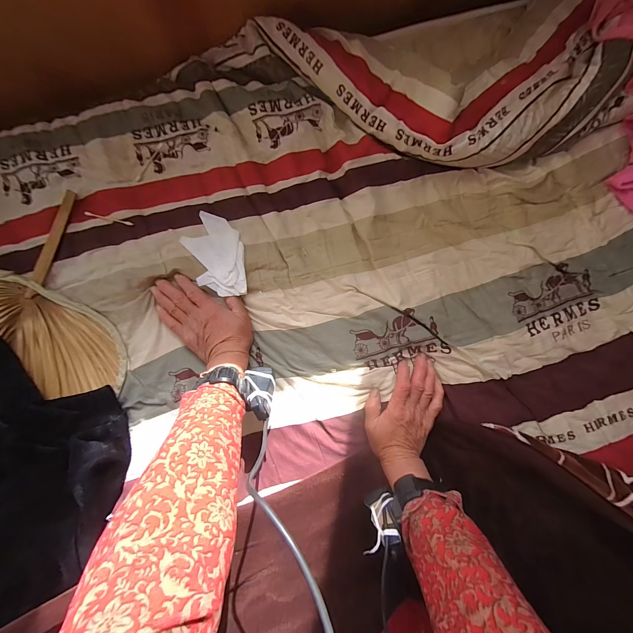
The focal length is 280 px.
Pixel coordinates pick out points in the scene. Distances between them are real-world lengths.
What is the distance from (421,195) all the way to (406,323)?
0.703 ft

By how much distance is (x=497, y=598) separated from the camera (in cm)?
24.4

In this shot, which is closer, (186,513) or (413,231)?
(186,513)

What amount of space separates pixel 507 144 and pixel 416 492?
0.510 meters

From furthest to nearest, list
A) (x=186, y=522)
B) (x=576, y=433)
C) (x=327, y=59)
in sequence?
(x=576, y=433) > (x=327, y=59) > (x=186, y=522)

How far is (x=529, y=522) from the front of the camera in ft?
1.454

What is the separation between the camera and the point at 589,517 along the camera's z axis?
44.2 centimetres

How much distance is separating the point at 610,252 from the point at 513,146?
10.05 inches

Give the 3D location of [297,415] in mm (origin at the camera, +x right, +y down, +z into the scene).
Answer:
(-31, 159, 455)

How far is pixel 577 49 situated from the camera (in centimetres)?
47.2

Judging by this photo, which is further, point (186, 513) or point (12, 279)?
point (12, 279)

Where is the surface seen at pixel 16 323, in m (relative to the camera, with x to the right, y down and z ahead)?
(-0.450, 0.010, 0.422)

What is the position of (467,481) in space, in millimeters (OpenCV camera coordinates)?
(240, 260, 449)

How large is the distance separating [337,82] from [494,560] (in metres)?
0.626

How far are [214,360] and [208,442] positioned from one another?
164 millimetres

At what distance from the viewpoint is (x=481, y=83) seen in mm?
421

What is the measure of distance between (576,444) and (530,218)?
14.77 inches

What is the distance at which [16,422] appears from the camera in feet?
1.209

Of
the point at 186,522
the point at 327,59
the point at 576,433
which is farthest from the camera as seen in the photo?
the point at 576,433

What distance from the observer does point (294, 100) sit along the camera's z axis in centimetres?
43.6

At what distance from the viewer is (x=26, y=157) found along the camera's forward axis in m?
0.417

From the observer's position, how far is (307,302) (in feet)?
1.506

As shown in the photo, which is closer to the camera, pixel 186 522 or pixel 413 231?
pixel 186 522
